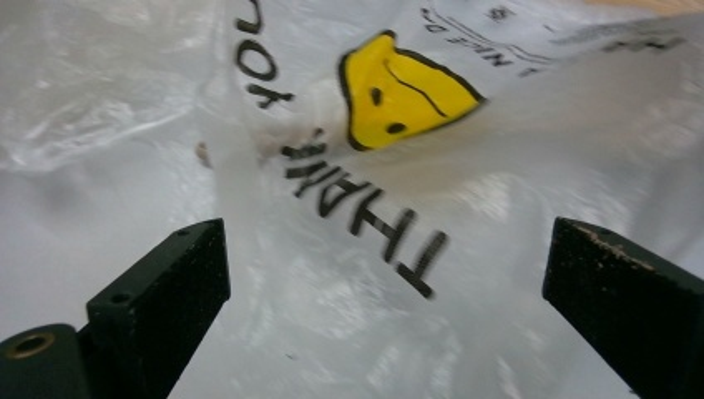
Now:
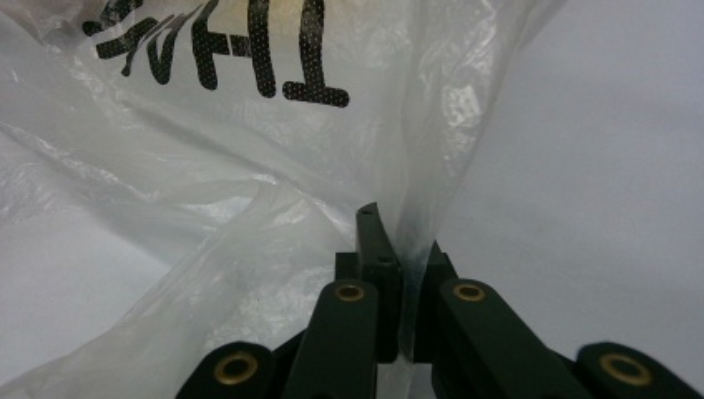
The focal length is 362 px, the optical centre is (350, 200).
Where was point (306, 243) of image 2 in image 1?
out of view
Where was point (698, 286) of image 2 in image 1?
out of view
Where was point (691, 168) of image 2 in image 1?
out of view
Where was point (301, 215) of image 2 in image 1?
out of view
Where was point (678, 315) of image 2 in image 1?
out of view
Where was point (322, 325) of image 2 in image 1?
on the gripper
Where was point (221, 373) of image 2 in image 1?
on the gripper
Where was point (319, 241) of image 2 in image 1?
out of view
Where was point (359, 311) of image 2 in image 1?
on the gripper
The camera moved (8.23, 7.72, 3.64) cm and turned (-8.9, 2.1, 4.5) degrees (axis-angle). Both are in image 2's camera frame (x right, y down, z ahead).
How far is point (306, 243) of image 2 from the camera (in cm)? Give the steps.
Same point in image 1: out of view, so can't triangulate
Estimated depth ≈ 14.8 cm
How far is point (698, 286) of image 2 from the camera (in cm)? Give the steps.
Same point in image 1: out of view, so can't triangulate
Estimated depth ≈ 10.9 cm
